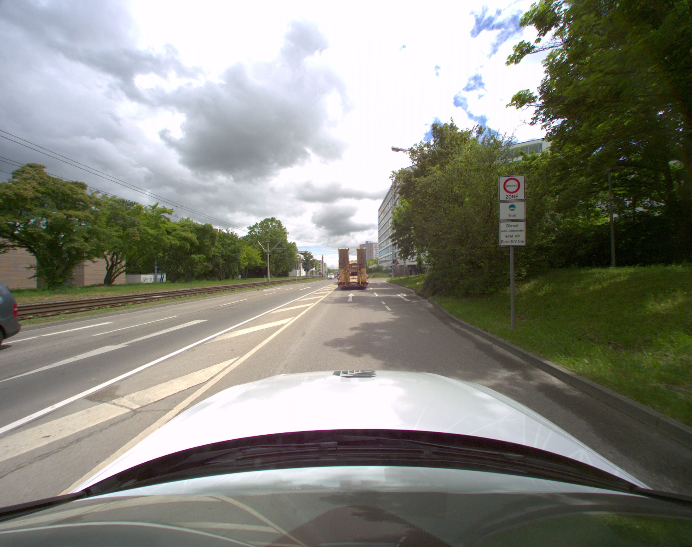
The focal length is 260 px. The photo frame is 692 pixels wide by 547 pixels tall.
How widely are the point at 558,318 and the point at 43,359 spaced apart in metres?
11.1

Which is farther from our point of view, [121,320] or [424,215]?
[424,215]

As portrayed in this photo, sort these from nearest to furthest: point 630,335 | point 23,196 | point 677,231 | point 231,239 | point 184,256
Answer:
point 630,335 → point 677,231 → point 23,196 → point 184,256 → point 231,239

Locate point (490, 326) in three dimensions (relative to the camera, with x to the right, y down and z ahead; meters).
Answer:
(3.41, 1.32, 6.34)

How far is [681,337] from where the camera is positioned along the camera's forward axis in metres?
3.99

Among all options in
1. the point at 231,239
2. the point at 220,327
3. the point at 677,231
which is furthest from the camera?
the point at 231,239

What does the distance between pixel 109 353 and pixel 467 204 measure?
11.3 metres

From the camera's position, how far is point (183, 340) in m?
5.94

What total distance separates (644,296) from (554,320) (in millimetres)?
1661

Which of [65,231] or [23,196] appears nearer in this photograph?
[23,196]

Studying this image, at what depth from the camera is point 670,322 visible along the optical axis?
175 inches

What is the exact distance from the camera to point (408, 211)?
13320 millimetres

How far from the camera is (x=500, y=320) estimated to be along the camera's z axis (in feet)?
22.4

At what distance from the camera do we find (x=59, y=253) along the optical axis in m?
18.2

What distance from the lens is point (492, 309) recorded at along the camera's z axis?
8.67 meters

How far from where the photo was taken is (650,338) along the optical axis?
4220mm

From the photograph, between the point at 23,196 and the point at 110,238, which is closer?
the point at 23,196

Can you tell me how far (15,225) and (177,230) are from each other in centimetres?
1355

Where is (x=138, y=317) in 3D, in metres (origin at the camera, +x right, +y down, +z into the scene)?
(-7.93, 1.67, 9.67)

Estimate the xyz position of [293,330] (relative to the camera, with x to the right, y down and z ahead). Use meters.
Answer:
(-1.48, 1.50, 6.68)

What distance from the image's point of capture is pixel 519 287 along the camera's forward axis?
9745mm

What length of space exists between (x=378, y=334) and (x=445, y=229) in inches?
248

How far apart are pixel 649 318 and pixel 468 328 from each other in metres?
3.23
